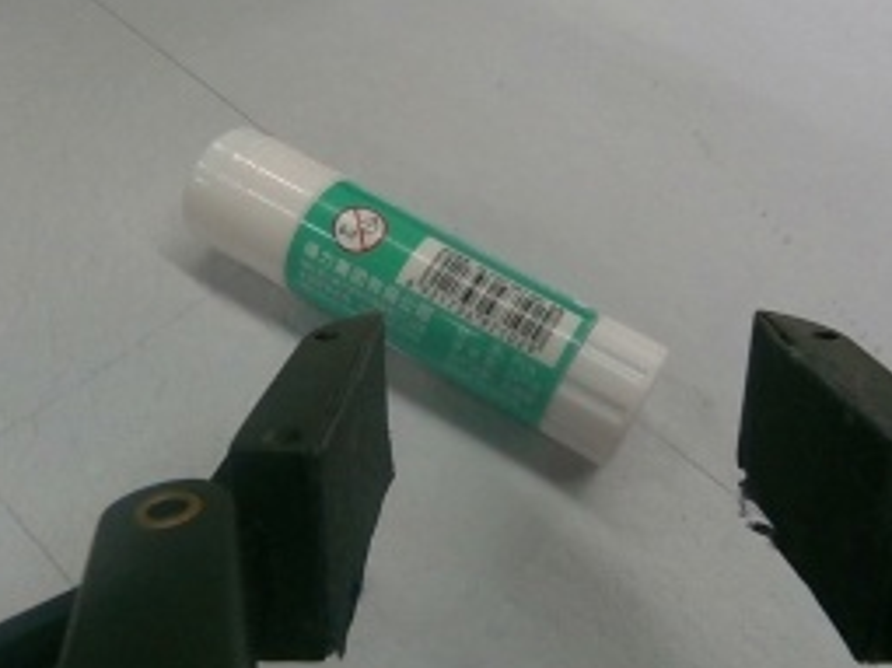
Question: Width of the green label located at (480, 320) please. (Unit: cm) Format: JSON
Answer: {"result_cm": 2.2}

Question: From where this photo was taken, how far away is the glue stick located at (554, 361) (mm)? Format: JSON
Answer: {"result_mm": 133}

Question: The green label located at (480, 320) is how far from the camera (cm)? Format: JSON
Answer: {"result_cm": 13.6}

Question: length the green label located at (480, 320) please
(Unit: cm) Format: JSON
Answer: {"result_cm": 5.6}

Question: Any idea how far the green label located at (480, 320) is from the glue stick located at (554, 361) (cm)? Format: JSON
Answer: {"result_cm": 1.5}

